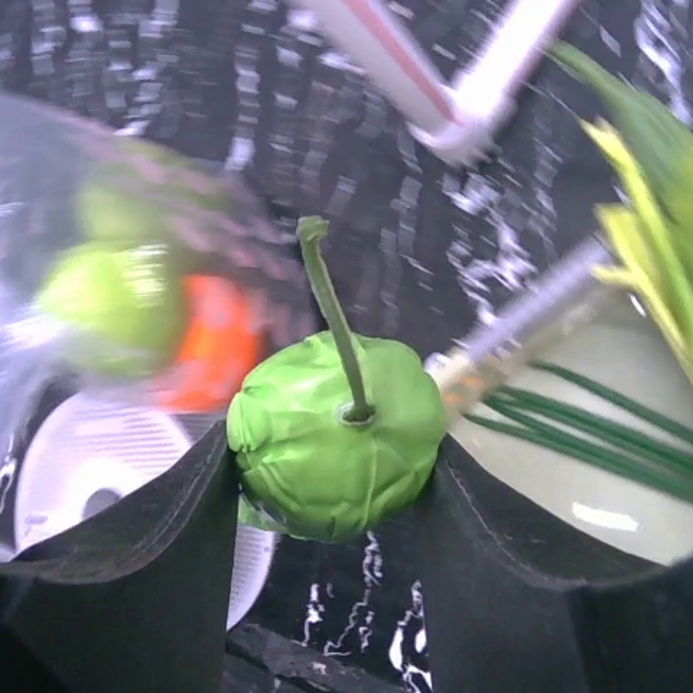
Query: In the real world, how wide is the green apple located at (x=113, y=295) in centimeters?
Result: 6.9
Query: How much distance separates the camera from the green apple located at (x=113, y=295) in centimeters?
Result: 30.5
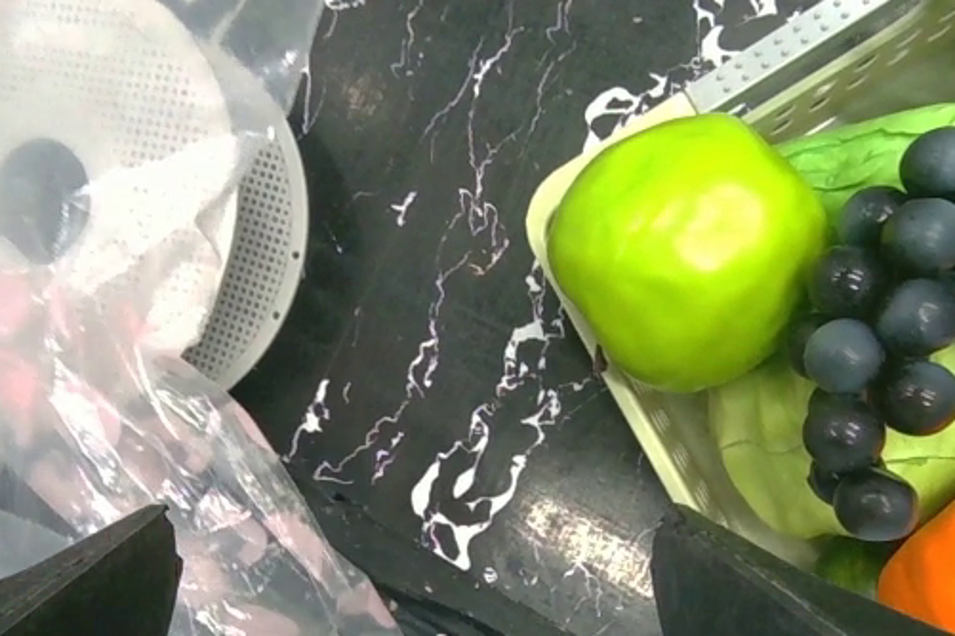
Query: In the real world, how wide is the food located at (x=687, y=221) in centimeters?
Result: 7.2
Query: How much distance separates the camera from the tray in centimeters?
Result: 26.5
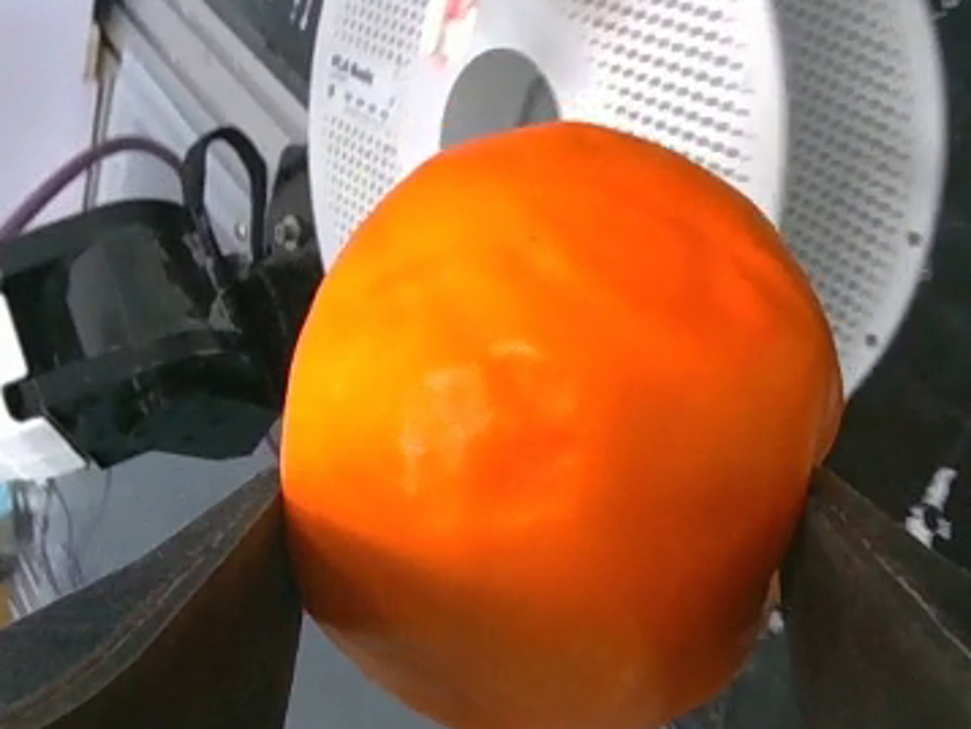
Query: In the real world, how wide is the orange in centimeters?
Result: 5.8
Query: How much distance separates the camera from the orange in centimeters?
Result: 11.7
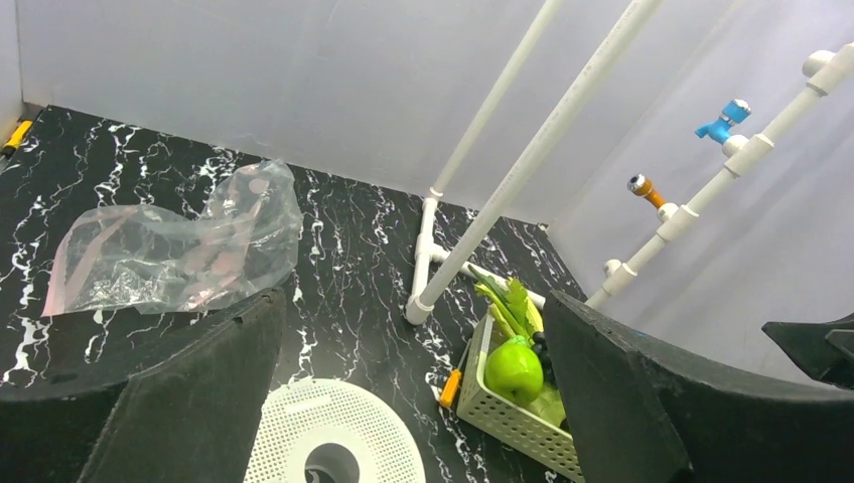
Query: How much distance separates the camera from the green apple located at (x=514, y=369) in centimeters?
Result: 55.2
